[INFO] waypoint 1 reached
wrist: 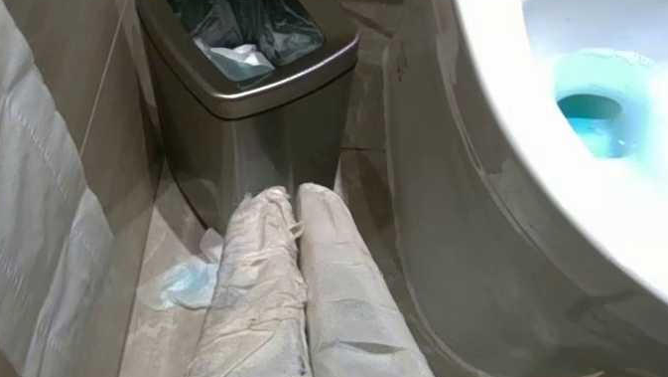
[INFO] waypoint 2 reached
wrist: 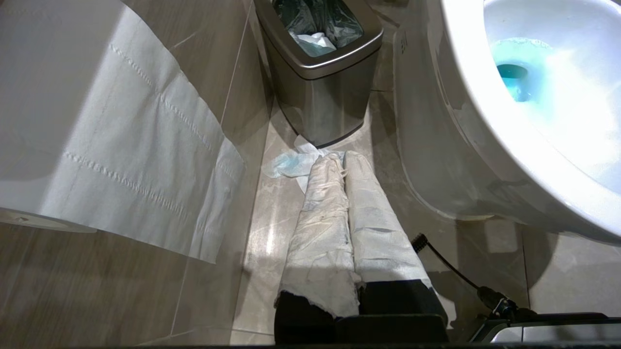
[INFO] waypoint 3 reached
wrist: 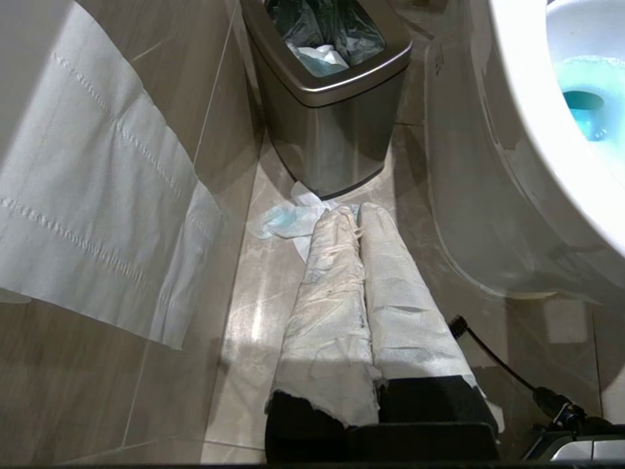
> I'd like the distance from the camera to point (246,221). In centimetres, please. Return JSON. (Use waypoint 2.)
{"result_cm": 70}
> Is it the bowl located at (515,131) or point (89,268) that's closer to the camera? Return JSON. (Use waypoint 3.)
{"result": "point (89,268)"}
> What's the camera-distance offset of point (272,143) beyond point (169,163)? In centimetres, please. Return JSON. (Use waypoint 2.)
{"result_cm": 63}
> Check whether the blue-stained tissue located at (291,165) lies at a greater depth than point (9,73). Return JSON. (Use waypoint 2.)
{"result": true}
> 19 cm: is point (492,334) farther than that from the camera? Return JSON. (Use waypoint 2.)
{"result": true}
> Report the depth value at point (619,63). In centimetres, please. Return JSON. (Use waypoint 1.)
{"result_cm": 71}
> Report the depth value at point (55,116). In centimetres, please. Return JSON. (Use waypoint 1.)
{"result_cm": 26}
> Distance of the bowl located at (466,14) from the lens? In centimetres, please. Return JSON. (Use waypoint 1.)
{"result_cm": 51}
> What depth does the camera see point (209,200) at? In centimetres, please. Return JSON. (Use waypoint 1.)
{"result_cm": 79}
